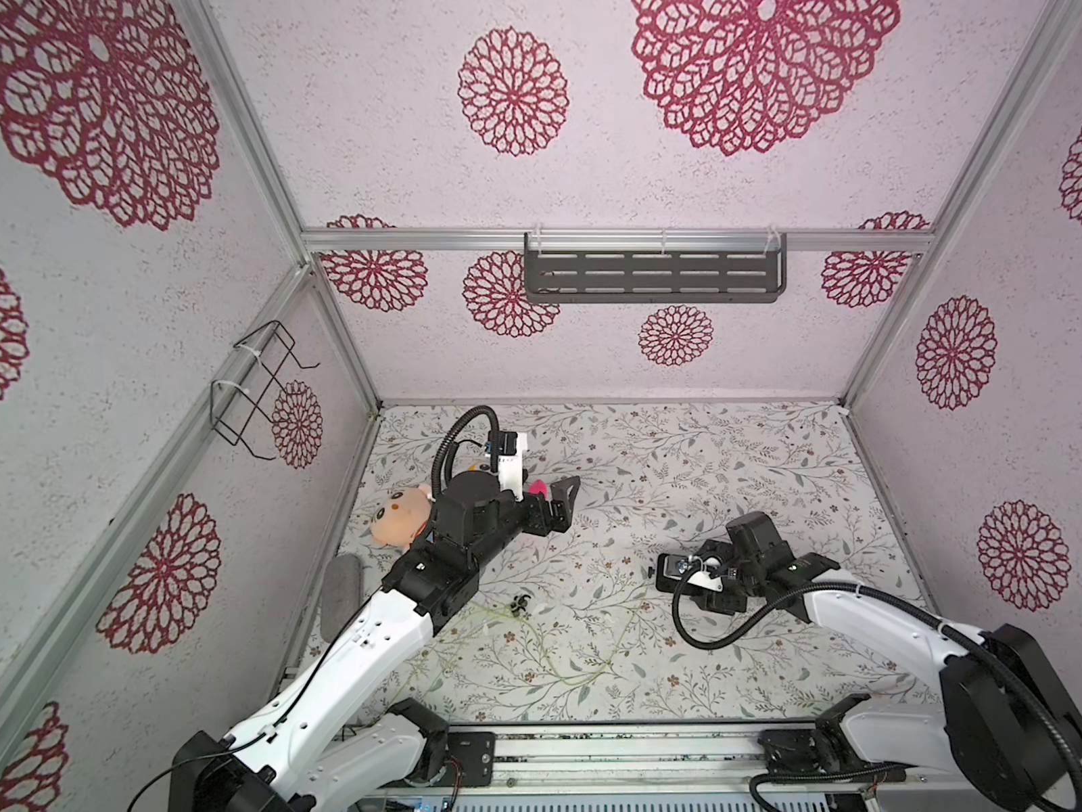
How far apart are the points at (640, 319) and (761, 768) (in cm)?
85.4
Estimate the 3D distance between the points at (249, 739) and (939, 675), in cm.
58.4
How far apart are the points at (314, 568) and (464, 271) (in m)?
0.670
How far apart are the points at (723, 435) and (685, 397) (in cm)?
16.0
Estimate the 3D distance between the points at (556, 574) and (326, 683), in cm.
53.0
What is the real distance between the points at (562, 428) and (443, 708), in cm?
62.5
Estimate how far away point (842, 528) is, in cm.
101.5
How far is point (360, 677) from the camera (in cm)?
45.8
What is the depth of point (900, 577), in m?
0.947
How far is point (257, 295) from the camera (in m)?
0.853
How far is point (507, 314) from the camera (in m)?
1.093
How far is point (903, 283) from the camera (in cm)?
102.7
